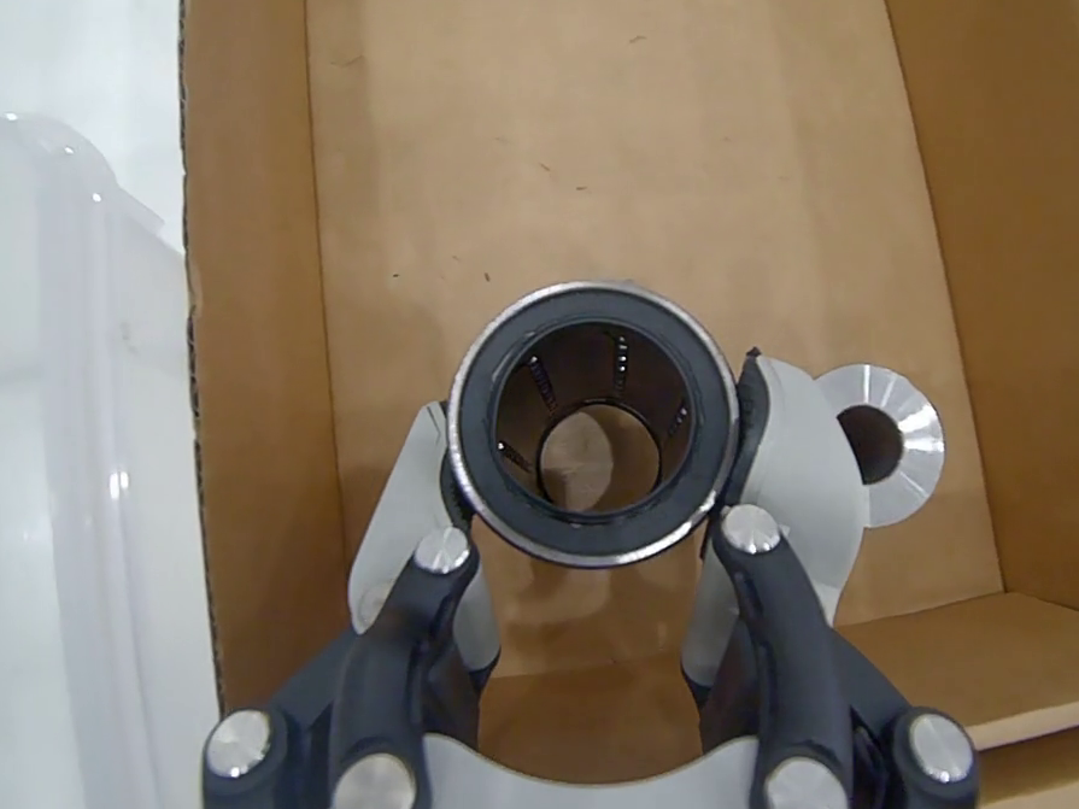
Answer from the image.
Before I pick it up, is the metal cylinder seen at x=613, y=424 wider than 8 cm? Answer in JSON.
Answer: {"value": false}
